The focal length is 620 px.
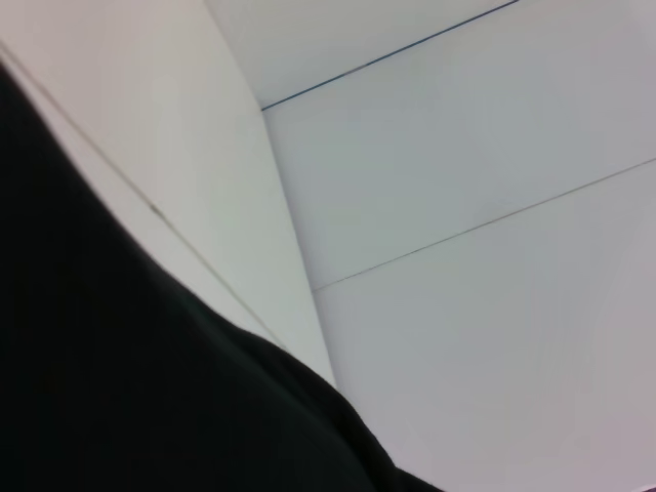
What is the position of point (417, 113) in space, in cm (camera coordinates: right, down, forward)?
(15.4, -21.9, 100.1)

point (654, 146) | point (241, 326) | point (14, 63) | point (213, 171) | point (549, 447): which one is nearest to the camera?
point (14, 63)

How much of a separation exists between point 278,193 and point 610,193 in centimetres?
46.3

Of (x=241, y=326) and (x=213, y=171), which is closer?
(x=241, y=326)

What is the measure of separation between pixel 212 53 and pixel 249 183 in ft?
0.675

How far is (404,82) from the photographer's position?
103.5 centimetres

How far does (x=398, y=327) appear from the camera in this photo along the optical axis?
84.8cm

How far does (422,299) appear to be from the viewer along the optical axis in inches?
33.72

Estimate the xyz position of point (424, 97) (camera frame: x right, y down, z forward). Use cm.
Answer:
(16.7, -24.6, 101.0)

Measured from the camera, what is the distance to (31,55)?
1.046ft

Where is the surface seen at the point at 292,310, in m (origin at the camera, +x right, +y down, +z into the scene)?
(-0.033, 0.070, 0.725)

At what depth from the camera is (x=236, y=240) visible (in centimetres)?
59.3

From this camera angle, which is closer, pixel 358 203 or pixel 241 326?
pixel 241 326

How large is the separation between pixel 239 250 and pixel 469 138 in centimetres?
50.4

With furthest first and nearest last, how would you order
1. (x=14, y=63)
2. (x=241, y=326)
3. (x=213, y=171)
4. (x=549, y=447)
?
(x=549, y=447) > (x=213, y=171) > (x=241, y=326) > (x=14, y=63)

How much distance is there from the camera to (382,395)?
0.811 m

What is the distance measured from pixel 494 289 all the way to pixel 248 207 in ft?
1.167

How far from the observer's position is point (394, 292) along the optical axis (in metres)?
0.874

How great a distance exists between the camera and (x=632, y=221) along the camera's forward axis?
82.5 cm

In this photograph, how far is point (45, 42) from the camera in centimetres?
34.2

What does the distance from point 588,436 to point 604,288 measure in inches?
7.38

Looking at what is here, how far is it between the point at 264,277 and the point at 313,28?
52.4 centimetres

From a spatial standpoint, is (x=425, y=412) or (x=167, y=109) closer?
(x=167, y=109)
